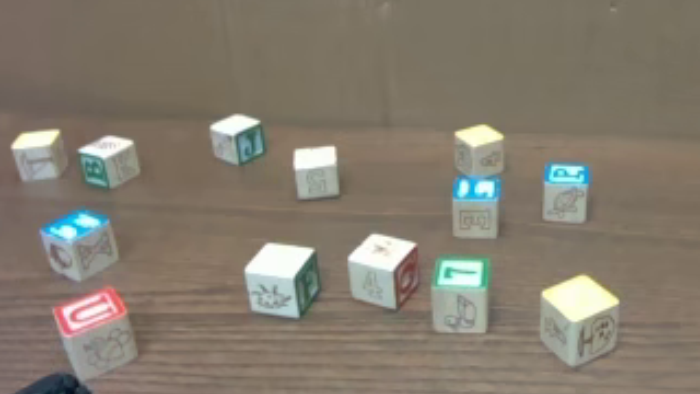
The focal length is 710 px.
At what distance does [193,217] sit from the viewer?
541 mm

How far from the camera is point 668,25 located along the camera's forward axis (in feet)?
1.756

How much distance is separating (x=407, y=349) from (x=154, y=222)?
238 millimetres

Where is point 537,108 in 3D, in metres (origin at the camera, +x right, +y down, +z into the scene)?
(0.164, -0.077, 0.603)

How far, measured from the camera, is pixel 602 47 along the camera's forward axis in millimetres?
560

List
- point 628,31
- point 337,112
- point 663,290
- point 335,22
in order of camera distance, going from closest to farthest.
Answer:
1. point 663,290
2. point 628,31
3. point 335,22
4. point 337,112

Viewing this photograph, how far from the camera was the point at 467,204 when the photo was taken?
0.466m

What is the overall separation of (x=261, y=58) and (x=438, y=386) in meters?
0.401

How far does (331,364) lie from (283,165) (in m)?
0.251

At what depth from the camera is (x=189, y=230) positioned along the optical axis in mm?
522

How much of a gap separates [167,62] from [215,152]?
13.7cm

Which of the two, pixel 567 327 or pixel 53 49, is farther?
pixel 53 49

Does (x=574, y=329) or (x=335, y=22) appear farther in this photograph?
(x=335, y=22)

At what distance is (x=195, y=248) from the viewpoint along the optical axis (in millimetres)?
500

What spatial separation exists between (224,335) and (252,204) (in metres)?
0.152

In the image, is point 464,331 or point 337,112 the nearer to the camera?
point 464,331

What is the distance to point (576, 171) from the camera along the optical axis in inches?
18.60

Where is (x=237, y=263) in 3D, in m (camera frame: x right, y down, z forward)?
(-0.070, 0.042, 0.477)

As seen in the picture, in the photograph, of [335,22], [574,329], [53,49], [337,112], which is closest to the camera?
[574,329]

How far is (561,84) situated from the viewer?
586mm

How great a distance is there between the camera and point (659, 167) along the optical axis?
532mm

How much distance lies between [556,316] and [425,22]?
32.4 centimetres

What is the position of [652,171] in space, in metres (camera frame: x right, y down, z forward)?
(0.238, -0.019, 0.530)
